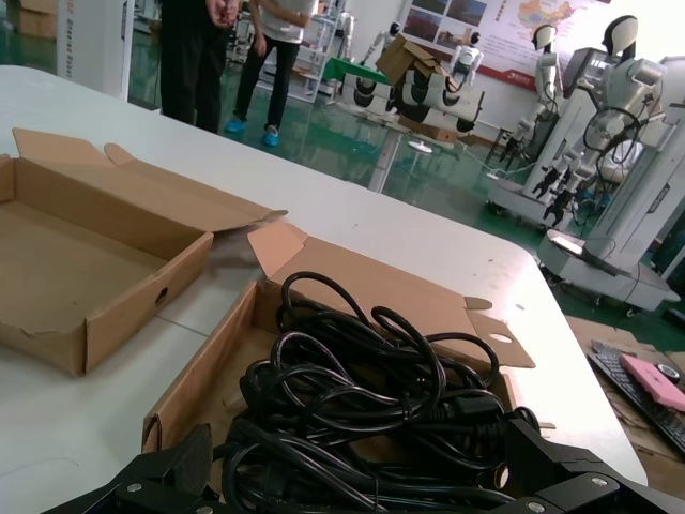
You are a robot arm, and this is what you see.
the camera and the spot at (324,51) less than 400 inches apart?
Yes.

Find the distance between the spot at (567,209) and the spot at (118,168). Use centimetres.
~267.5 centimetres.

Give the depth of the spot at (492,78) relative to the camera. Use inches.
~183.6 inches.

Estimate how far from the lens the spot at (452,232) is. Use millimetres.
~809 millimetres.

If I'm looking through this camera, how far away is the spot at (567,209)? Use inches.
~103.4 inches.

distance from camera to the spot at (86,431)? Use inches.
~10.9 inches.

